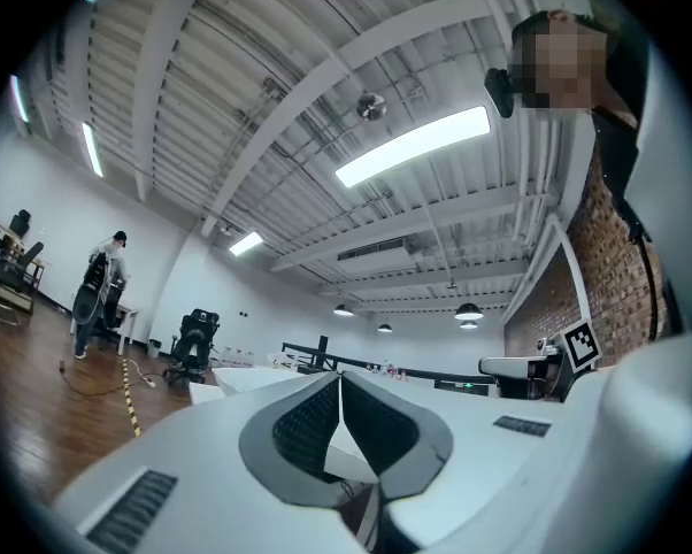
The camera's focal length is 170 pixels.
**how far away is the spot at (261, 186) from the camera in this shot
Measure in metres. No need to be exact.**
Along the camera's viewing axis, the spot at (261, 186) is 2.32 m out.

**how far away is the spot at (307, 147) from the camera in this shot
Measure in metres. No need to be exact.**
Along the camera's viewing axis, the spot at (307, 147) is 1.69 m out.

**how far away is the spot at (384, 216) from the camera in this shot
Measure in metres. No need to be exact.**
Along the camera's viewing axis, the spot at (384, 216) is 2.54 m out.

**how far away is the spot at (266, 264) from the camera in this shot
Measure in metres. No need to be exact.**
Along the camera's viewing axis, the spot at (266, 264) is 4.50 m out.

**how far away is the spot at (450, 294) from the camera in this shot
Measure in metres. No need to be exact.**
Along the camera's viewing axis, the spot at (450, 294) is 4.71 m out.

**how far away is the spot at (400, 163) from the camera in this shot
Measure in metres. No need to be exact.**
Along the camera's viewing axis, the spot at (400, 163) is 1.15 m out.

